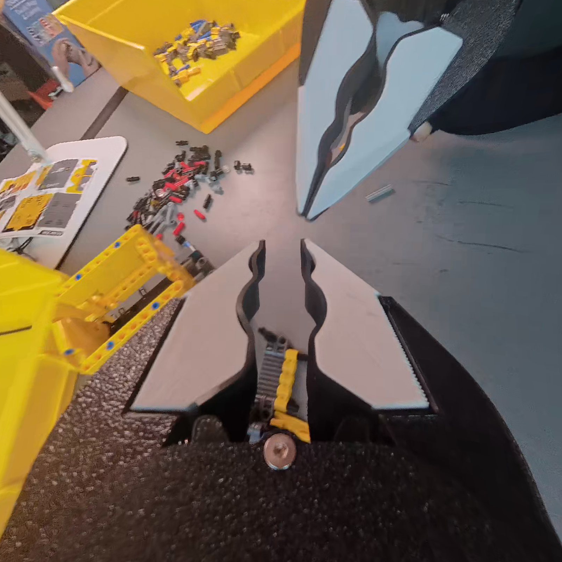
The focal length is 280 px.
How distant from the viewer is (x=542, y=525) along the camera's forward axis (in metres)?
0.047

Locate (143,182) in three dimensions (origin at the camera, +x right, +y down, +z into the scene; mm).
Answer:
(-164, -119, 337)

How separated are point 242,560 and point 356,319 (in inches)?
2.40

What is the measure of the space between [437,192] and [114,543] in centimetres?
26.3

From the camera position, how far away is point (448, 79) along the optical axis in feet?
0.394

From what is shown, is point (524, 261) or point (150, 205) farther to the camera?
point (150, 205)

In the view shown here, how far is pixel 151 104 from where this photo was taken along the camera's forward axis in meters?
0.412

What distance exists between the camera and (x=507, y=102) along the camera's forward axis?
221mm

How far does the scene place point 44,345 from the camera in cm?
20.5

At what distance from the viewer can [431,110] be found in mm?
124

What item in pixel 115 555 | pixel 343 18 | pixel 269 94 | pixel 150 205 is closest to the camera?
pixel 115 555

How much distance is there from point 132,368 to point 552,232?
25.8cm

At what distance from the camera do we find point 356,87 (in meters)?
0.145

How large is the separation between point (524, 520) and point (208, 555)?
51 mm

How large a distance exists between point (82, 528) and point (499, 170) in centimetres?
29.6

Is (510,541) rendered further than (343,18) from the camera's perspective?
No

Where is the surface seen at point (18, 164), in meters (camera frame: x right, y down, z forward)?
(-0.404, -0.182, 0.440)

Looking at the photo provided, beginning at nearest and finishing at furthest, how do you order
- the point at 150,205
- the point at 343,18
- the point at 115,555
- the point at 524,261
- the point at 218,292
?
the point at 115,555 → the point at 218,292 → the point at 343,18 → the point at 524,261 → the point at 150,205

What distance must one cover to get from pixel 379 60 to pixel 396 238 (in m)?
0.117

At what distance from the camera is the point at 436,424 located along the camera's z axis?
0.061 meters

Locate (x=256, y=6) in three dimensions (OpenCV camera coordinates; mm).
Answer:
(-33, -377, 373)

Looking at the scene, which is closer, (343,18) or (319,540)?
(319,540)

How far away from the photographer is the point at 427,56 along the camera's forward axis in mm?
121
